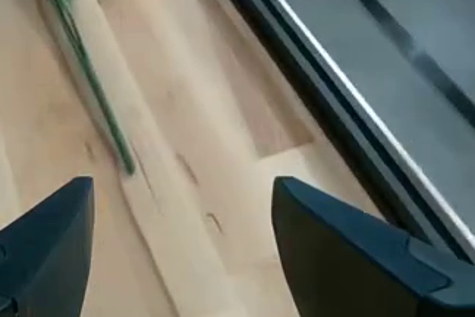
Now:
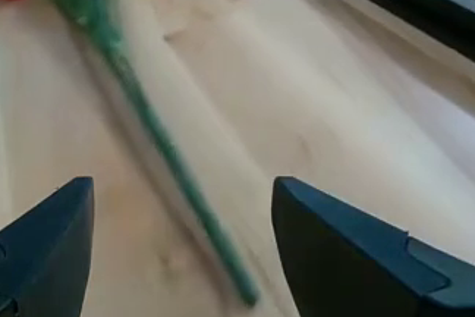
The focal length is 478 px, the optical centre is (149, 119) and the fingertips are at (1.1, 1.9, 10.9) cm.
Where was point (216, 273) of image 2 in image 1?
[114, 155]
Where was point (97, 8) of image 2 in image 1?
out of view
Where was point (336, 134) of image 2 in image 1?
[191, 90]
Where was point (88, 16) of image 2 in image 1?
out of view
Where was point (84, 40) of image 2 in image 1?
out of view
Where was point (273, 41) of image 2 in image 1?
[168, 21]
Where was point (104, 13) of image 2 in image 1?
out of view
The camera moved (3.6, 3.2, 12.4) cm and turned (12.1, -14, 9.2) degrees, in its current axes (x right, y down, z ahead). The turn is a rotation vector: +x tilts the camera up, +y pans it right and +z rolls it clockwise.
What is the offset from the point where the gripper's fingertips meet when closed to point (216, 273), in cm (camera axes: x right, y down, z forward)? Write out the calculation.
Same point in image 1: (114, 155)
Lens distortion: small
Corrected for the turn = (114, 155) rotated by (-12.1, 14, -9.2) degrees = (248, 257)
Parallax in x = 248 - 216 = 32 px
Pixels from centre = 248 - 149 = 99 px
Depth = (focal length * move right - pixels from centre * move ahead) / parallax = (478 * 3.6 - 99 * 12.4) / 32 = (1720.8 - 1227.6) / 32 = 493.2 / 32 = 15.4 cm
Right of the camera = (x - centre x) * depth / focal length = (216 - 149) * 15.4 / 478 = 2.2 cm
Down from the camera = (y - centre y) * depth / focal length = (273 - 119) * 15.4 / 478 = 5.0 cm
Offset = (right, down, depth) - fingertips = (2.2, 5.0, 15.4) - (1.1, 1.9, 10.9) = (1.1, 3.1, 4.5) cm
Is that point where the fingertips would close? no
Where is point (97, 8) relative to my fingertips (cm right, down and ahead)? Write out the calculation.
Same point in image 1: out of view, so can't triangulate
Depth ~ 28.2 cm
Right of the camera = (x - centre x) * depth / focal length = (97 - 149) * 28.2 / 478 = -3.1 cm
Down from the camera = (y - centre y) * depth / focal length = (8 - 119) * 28.2 / 478 = -6.5 cm
Offset = (right, down, depth) - fingertips = (-3.1, -6.5, 28.2) - (1.1, 1.9, 10.9) = (-4.2, -8.4, 17.3) cm
Is that point where the fingertips would close? no
